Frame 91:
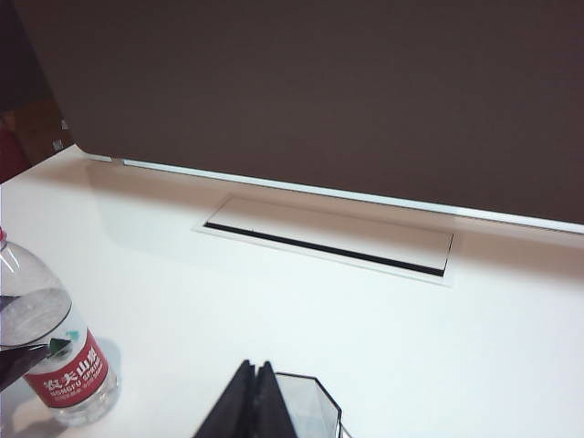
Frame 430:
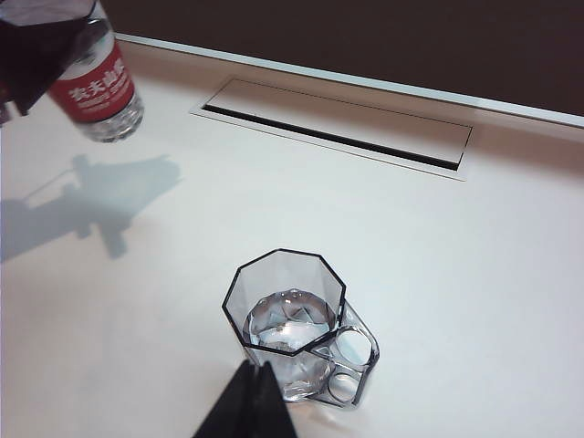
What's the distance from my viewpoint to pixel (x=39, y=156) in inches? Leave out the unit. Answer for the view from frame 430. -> 22.1
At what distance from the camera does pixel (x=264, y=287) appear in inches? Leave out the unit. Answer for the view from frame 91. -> 21.2
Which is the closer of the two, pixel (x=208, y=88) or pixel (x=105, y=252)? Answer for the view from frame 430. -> pixel (x=105, y=252)
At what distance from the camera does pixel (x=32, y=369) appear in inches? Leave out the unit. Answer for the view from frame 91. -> 13.4
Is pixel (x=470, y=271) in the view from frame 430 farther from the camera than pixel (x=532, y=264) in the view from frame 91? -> No
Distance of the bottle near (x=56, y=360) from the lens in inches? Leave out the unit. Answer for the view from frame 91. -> 13.7
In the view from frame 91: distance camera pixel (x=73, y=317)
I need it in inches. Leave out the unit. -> 14.2
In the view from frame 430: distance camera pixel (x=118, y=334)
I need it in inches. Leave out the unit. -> 14.8
